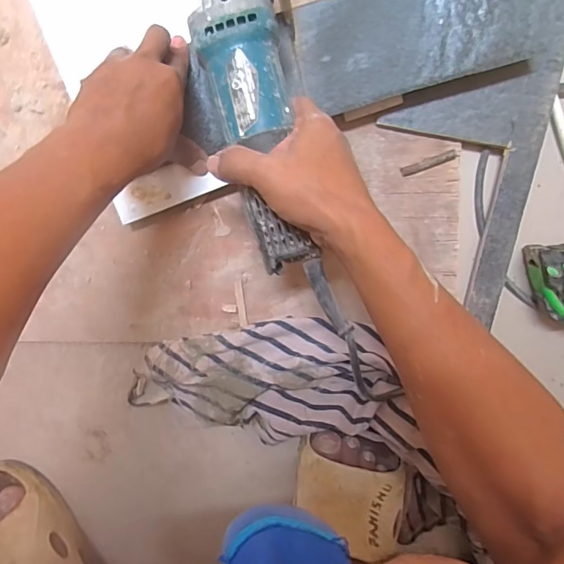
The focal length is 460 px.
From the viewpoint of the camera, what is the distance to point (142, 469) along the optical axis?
1.679ft

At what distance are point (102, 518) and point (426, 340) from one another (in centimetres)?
44.4

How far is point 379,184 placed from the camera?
0.440 metres

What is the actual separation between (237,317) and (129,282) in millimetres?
117

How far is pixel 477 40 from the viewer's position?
1.232ft

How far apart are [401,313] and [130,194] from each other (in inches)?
11.03

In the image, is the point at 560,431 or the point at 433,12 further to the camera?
the point at 433,12

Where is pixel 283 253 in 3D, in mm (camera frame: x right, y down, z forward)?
(1, -22, 342)

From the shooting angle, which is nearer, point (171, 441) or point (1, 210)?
point (1, 210)

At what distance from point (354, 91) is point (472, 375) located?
0.253 meters

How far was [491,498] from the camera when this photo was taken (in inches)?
10.92

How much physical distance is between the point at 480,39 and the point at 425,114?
7.1cm

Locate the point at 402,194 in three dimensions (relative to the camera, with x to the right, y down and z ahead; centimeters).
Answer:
(11.6, -8.5, 44.0)

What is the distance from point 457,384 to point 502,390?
0.086 feet

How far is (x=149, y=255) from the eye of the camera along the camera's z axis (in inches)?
18.18

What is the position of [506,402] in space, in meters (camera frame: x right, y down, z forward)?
(0.132, 0.070, 0.273)

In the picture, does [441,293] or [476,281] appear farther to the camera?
[476,281]

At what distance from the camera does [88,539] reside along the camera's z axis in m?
0.525

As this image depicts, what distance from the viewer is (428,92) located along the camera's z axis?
0.406 metres

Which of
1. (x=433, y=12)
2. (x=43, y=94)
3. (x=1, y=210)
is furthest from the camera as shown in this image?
(x=43, y=94)

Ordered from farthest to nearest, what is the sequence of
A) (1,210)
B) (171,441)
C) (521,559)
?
(171,441)
(521,559)
(1,210)

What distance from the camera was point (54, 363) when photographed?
49.5cm

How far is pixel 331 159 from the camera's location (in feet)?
0.997
